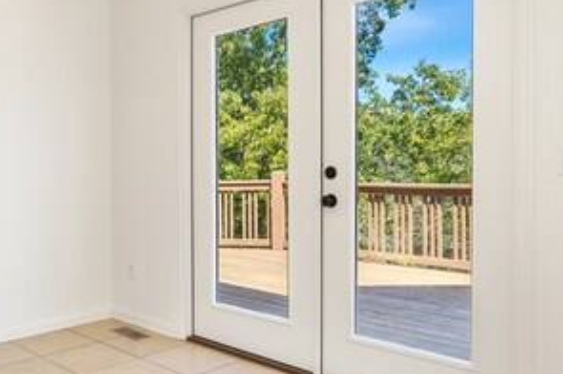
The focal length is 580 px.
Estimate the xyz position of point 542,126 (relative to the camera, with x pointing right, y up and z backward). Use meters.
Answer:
(1.02, 0.24, -2.61)

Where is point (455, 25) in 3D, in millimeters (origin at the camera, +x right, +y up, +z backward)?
(770, 748, -2905)

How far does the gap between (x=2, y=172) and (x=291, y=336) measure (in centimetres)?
217

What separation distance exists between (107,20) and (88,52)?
0.32m

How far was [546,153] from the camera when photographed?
260 centimetres

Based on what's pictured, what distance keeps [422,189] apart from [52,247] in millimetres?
2548

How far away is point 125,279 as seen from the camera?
4.29 m

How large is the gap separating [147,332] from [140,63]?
1951 millimetres

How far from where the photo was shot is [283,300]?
349cm

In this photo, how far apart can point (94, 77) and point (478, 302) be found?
9.87 feet

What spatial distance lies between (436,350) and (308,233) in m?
0.85

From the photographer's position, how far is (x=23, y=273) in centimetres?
378

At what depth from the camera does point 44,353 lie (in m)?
3.45

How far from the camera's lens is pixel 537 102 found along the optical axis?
2.61 meters

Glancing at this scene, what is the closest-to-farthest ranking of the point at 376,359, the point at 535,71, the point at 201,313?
the point at 535,71, the point at 376,359, the point at 201,313

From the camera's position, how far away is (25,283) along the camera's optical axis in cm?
380

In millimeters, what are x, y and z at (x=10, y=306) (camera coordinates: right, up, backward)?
(-1862, -828, -3708)

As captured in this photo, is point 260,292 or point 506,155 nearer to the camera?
point 506,155

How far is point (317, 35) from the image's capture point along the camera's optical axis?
3.27 m

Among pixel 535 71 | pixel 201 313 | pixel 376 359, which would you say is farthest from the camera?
pixel 201 313

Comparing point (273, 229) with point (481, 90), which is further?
point (273, 229)

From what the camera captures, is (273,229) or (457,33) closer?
(457,33)

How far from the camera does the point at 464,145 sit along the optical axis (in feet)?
9.47
